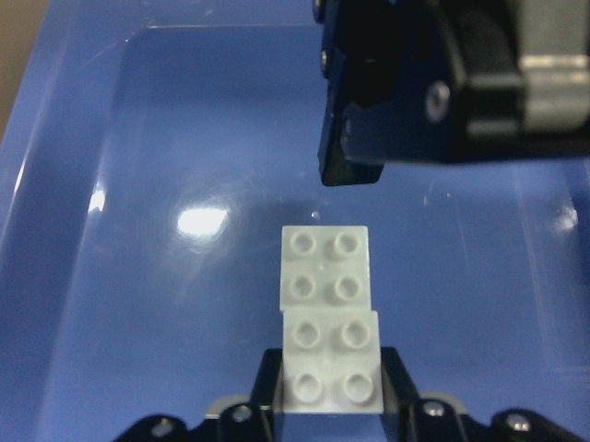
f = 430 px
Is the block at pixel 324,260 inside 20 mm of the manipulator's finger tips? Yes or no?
No.
